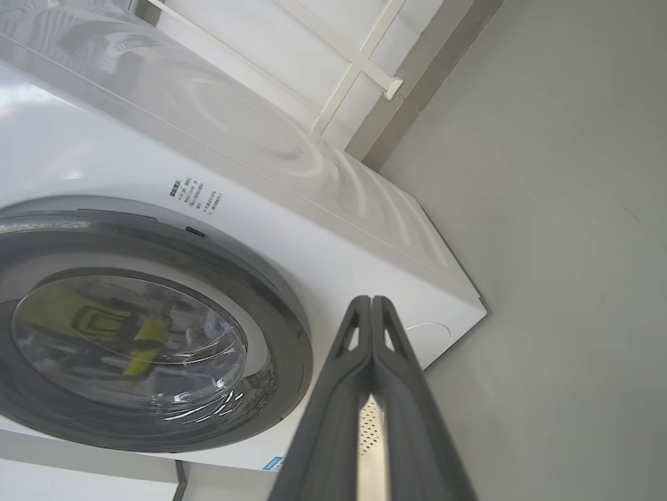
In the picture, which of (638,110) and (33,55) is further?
(638,110)

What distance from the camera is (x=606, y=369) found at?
0.379 metres

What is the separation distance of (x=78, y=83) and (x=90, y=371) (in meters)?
0.405

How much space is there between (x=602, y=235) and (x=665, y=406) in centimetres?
22.2

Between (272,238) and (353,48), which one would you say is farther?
(353,48)

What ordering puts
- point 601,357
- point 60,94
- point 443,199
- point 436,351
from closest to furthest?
point 60,94 < point 601,357 < point 436,351 < point 443,199

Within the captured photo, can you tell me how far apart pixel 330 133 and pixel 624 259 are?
896 mm

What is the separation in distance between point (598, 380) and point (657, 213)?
224 mm

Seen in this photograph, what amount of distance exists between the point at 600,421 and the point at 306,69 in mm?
1051

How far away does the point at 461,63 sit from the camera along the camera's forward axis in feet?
2.907

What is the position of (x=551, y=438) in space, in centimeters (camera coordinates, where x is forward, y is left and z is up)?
(40.3, -27.5, -23.8)

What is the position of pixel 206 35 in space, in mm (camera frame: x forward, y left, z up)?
(940, 347, 590)

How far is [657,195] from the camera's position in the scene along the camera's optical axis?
1.288 ft

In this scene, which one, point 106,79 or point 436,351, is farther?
point 436,351

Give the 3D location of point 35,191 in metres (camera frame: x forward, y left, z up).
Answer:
(0.337, 0.286, 0.057)

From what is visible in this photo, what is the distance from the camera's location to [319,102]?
1.053 meters

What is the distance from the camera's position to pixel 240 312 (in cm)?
42.2

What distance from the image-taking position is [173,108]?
397 mm

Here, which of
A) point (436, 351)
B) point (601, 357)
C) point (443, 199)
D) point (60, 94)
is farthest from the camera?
point (443, 199)

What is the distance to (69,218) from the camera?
32.6 cm

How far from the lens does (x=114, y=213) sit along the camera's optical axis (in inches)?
13.66

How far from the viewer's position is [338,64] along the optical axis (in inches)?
39.41

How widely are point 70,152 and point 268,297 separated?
0.764 feet
